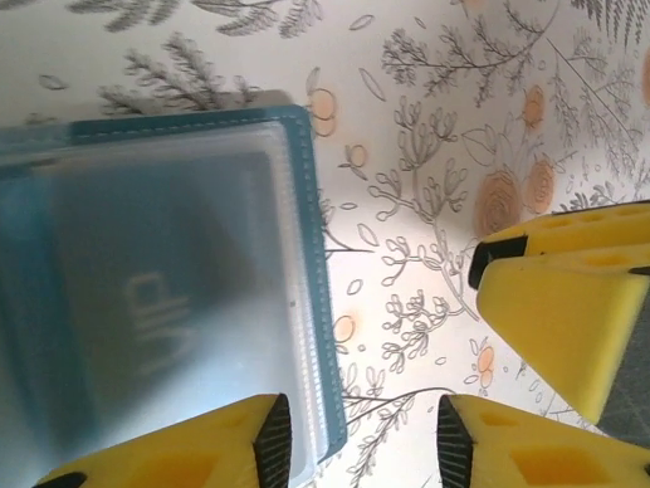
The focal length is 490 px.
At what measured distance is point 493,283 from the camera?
12.3cm

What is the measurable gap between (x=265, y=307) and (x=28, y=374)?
5.2 cm

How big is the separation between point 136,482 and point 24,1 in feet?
0.285

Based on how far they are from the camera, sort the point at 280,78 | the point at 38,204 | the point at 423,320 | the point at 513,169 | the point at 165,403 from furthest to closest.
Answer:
the point at 513,169
the point at 423,320
the point at 280,78
the point at 165,403
the point at 38,204

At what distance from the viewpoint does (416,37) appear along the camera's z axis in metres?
0.164

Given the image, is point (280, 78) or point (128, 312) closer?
point (128, 312)

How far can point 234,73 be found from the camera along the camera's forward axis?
0.122 meters

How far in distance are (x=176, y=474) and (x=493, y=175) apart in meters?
0.175

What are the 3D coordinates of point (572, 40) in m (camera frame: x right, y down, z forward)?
(0.127, -0.104, 0.240)

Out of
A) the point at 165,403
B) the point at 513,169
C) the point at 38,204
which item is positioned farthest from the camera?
the point at 513,169

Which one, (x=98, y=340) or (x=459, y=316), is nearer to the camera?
(x=98, y=340)

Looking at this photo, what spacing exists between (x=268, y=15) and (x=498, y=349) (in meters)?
0.175

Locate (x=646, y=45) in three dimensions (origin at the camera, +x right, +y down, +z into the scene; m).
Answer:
(0.217, -0.133, 0.312)

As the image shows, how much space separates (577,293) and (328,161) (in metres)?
0.077

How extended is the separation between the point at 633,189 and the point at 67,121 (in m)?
0.348

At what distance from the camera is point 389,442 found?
0.180 m

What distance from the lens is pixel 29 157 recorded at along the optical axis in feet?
0.286

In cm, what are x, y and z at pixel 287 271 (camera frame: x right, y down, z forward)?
(-1.0, 0.7, 12.9)

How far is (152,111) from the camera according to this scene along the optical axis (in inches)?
4.35

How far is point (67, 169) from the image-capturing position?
0.295ft

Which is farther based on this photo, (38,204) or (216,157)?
(216,157)

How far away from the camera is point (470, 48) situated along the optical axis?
18.5 centimetres

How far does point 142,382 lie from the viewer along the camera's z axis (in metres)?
0.104
